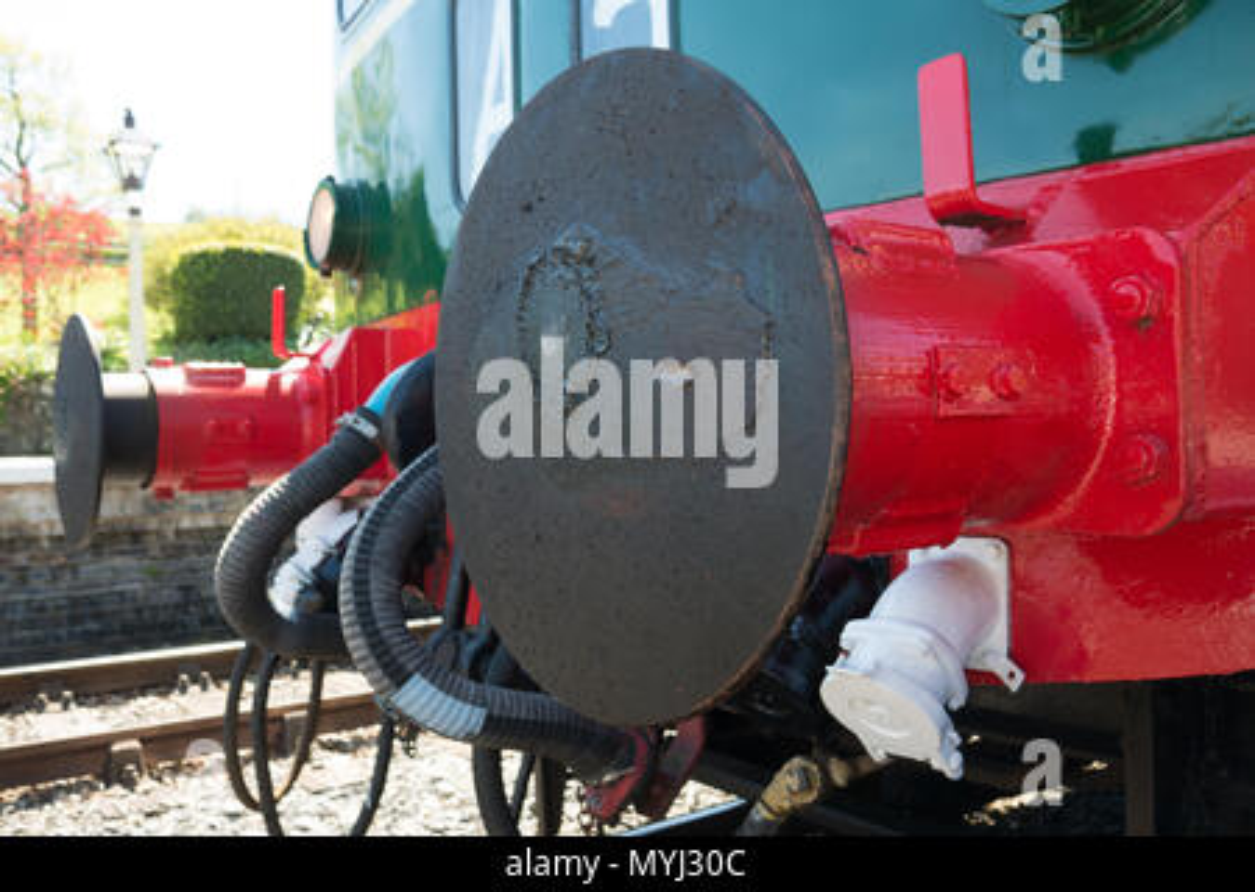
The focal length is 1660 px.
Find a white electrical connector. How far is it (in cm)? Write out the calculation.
Pixel: (924, 653)
Opposite edges: (868, 751), (991, 539)
Size in pixels = sqrt((991 - 868)^2 + (751 - 539)^2) = 245 px
True size: about 19.0 cm
Distance from the camera = focal length * true size / size in pixels = 1660 * 19.0 / 245 = 128.7 cm
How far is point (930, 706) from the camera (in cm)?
125.3
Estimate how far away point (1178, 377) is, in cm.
120.9
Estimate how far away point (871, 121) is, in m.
1.58
